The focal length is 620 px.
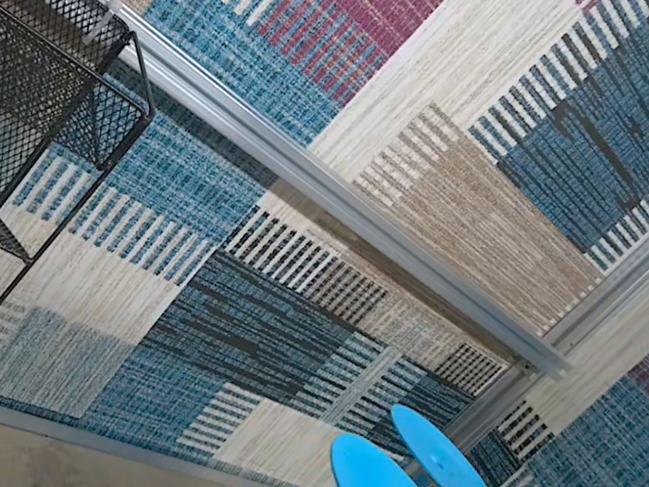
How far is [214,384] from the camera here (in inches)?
30.61

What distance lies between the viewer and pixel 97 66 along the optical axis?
1.444ft

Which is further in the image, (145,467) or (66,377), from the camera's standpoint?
(145,467)

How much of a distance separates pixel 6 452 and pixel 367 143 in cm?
45.8

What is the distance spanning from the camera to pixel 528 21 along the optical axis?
0.634m

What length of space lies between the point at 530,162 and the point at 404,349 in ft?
0.963

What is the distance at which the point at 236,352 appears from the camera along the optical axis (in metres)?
0.761

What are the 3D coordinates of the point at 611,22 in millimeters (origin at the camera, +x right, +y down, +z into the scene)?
(292, -220, 680)

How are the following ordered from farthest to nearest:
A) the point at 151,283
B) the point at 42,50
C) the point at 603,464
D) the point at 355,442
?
the point at 603,464
the point at 151,283
the point at 42,50
the point at 355,442

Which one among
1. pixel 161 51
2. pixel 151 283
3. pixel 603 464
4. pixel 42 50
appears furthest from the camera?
pixel 603 464

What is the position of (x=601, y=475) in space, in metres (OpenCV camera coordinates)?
(0.357, 0.282, 0.927)

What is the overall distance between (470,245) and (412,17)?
326mm

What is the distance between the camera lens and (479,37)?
623mm

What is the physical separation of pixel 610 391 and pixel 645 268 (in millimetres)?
169

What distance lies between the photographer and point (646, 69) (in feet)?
2.444

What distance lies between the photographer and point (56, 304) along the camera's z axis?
60.7 centimetres

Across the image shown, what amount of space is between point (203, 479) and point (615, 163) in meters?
0.634

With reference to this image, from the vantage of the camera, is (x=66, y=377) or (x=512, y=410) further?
(x=512, y=410)

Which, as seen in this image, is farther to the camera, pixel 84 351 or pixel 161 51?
pixel 84 351

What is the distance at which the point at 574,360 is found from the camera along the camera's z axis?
0.999 metres

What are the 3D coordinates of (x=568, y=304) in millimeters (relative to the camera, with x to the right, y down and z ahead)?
(345, 76, 985)

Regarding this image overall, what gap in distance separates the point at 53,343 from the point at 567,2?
0.616 metres

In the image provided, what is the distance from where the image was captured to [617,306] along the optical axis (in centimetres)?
98.0
